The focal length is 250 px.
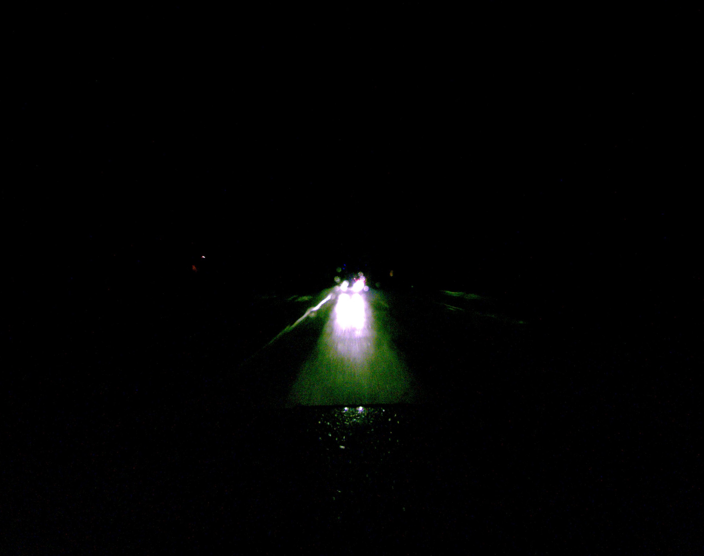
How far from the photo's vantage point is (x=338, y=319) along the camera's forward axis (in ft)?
32.9

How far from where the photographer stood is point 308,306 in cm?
1376

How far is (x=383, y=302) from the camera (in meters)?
16.2

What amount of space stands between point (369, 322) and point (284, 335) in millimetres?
3474

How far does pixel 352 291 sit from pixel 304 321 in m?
18.4

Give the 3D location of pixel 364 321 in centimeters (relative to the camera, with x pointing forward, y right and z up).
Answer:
(946, 42, -155)

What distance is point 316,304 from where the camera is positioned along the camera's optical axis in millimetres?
14775

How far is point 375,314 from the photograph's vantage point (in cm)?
1117

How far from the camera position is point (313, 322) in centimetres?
961

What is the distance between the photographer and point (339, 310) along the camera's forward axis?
506 inches

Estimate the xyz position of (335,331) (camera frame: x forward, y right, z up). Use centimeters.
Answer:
(775, -57, -159)

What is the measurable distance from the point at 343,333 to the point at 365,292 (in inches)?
747

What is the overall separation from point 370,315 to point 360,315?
0.44 metres

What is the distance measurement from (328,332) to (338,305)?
804 cm

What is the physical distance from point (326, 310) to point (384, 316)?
3955 mm

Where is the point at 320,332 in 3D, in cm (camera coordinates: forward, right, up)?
(772, -104, -162)

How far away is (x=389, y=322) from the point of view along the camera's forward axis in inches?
356

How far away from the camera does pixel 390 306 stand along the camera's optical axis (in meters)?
14.0
